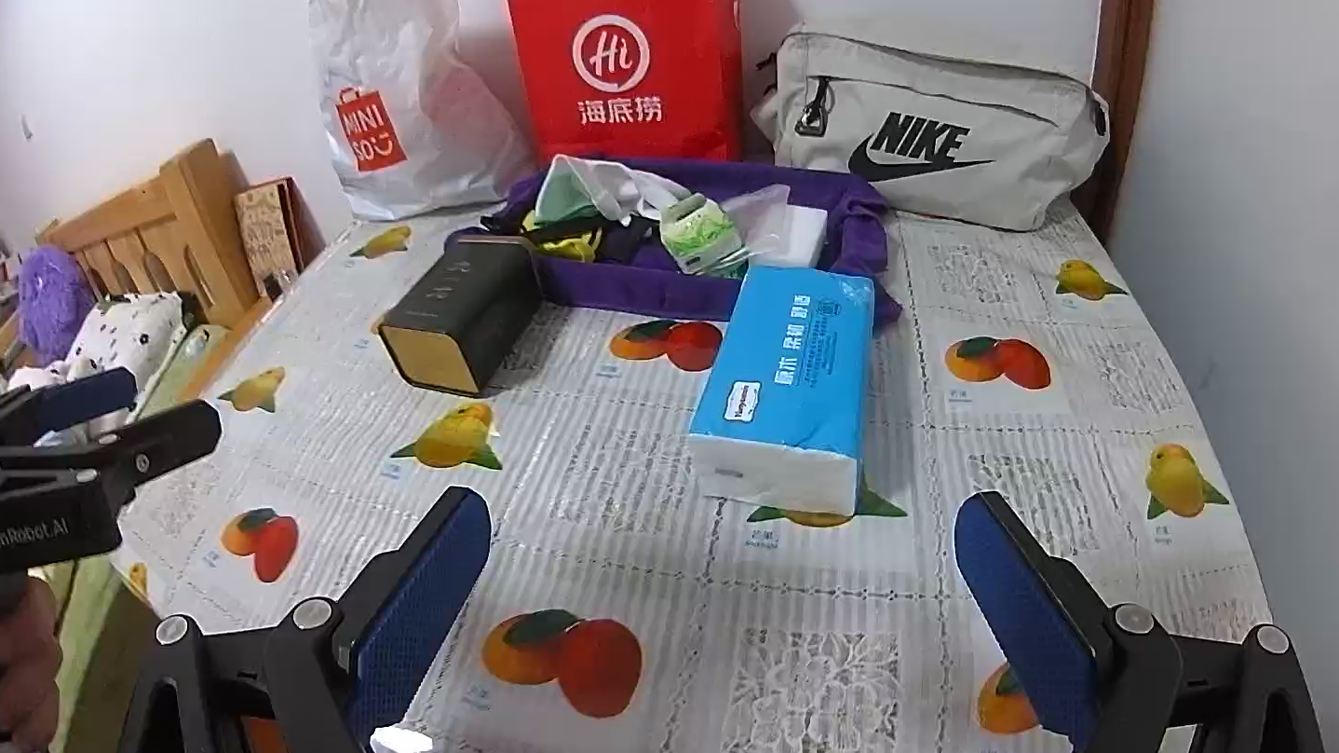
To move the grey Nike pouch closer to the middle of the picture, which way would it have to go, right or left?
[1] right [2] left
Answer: 2
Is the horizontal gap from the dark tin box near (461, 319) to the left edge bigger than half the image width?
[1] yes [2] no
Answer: 2
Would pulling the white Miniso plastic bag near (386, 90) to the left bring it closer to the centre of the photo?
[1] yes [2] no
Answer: 2
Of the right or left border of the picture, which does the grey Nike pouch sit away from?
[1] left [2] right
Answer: 1
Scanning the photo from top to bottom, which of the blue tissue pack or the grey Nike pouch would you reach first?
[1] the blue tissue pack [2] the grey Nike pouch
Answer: 2
